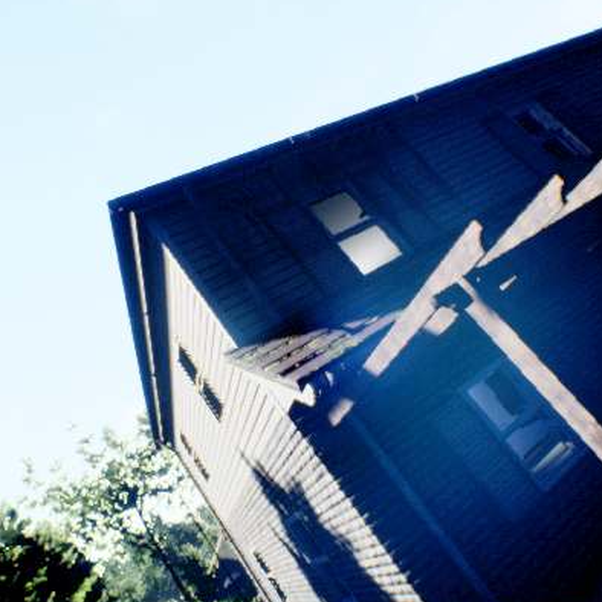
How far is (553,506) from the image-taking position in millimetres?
5703

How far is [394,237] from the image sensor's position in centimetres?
754

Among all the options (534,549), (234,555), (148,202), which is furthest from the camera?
(234,555)

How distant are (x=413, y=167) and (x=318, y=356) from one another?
190 inches

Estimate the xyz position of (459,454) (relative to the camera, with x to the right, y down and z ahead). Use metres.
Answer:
(1.90, 1.85, 5.77)

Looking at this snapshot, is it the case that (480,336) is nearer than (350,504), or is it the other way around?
(350,504)

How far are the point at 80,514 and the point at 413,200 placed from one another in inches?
1959

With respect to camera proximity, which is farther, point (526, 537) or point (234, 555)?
point (234, 555)

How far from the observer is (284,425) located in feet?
19.2

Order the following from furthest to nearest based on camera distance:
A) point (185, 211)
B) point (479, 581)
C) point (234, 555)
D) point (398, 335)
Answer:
point (234, 555) > point (185, 211) > point (479, 581) > point (398, 335)

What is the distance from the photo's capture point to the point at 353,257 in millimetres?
12681

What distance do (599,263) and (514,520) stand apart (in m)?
4.75

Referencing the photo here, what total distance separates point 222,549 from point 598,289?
6006 centimetres

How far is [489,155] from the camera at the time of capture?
905 centimetres

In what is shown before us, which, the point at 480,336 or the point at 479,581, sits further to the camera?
the point at 480,336

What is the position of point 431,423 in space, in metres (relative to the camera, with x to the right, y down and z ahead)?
(1.60, 1.51, 5.91)

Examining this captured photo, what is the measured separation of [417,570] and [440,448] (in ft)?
4.69

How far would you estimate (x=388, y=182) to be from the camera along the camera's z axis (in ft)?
26.4

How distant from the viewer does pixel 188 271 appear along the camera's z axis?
638 cm

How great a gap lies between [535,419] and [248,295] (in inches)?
175

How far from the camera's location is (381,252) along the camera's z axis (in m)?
13.7

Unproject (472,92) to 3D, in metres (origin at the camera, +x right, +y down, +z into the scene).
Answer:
(3.27, -3.94, 9.81)

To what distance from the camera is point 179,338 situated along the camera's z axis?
813 centimetres
